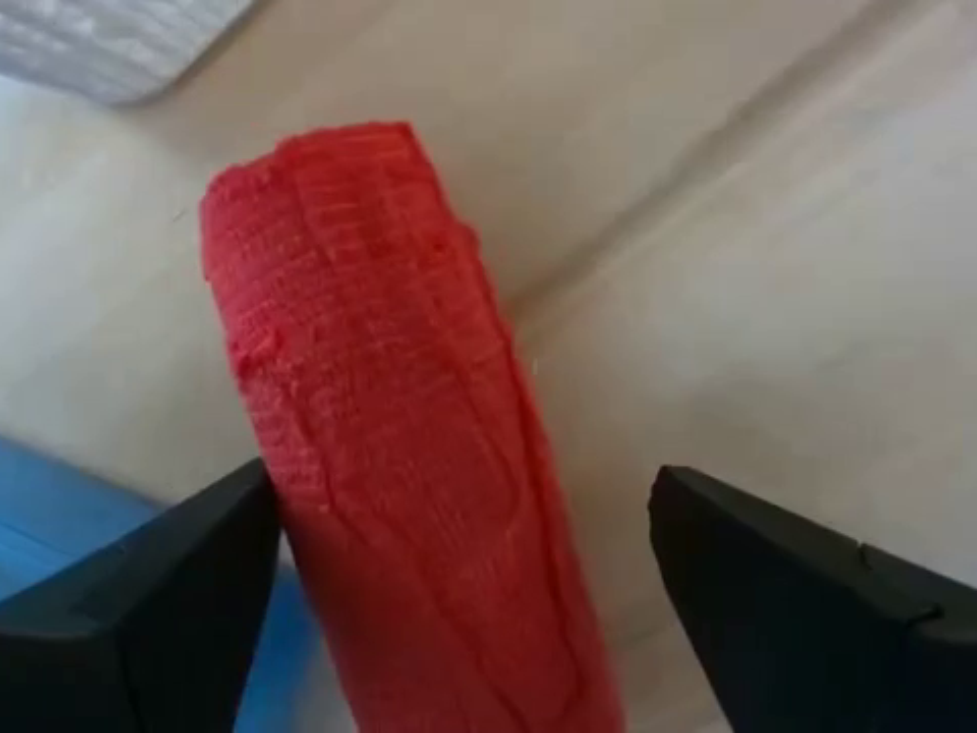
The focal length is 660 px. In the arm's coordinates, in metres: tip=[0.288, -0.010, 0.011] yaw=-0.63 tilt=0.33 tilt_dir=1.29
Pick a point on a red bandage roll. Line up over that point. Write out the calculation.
Red bandage roll: pixel (383, 408)
Going straight down, the gripper lands at: (467, 488)
Gap right in the picture ≈ -0.011 m
Gap up in the picture ≈ 0.015 m
Picture right, in the arm's axes = (cos(yaw), sin(yaw)) = (cos(-0.63), sin(-0.63)) = (0.808, -0.589)
Picture up, in the arm's axes = (-sin(yaw), cos(yaw)) = (0.589, 0.808)
Move = gap right × picture right + gap up × picture up = -0.011 × (0.808, -0.589) + 0.015 × (0.589, 0.808) = (0.000, 0.019) m
Goal = tip + move = (0.288, -0.010) + (0.000, 0.019) = (0.288, 0.009) m
Length of the move = √(0.000² + 0.019²) = 0.019 m
Lined up already (within 0.02 m)? 0.019 < 0.02, so yes
